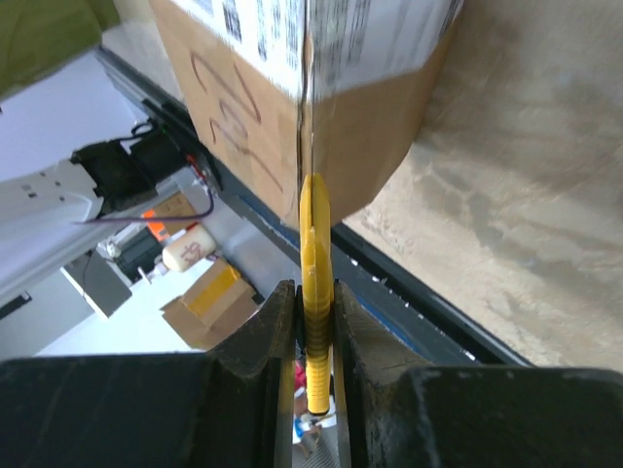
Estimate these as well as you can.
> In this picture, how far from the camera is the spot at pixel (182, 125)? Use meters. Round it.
0.49
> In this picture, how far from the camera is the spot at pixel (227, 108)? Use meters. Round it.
0.13
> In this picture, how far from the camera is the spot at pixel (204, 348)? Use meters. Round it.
0.88
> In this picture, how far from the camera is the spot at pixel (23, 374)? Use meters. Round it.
0.03
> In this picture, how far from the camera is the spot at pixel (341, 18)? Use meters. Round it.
0.08
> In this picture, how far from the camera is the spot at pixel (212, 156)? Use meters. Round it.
0.48
